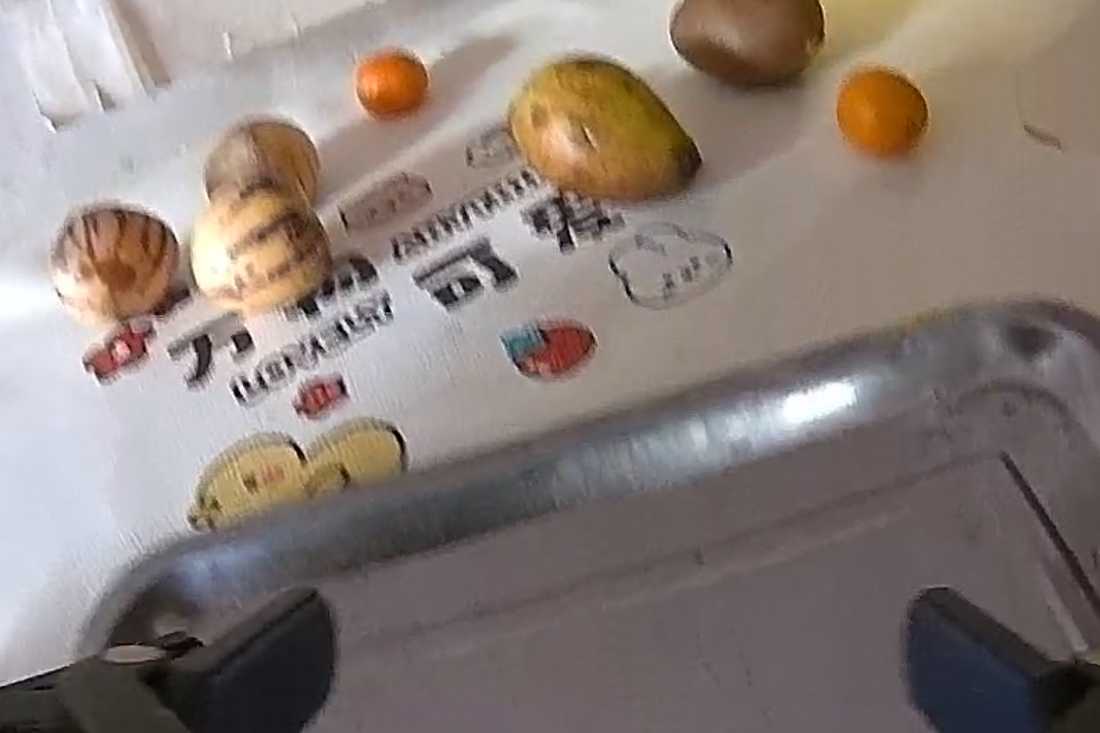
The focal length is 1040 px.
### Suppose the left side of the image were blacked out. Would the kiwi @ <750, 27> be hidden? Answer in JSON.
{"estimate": "no"}

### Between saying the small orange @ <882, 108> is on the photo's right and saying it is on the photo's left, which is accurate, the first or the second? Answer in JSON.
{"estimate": "the first"}

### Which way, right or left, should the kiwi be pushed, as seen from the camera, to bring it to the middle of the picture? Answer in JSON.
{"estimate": "left"}

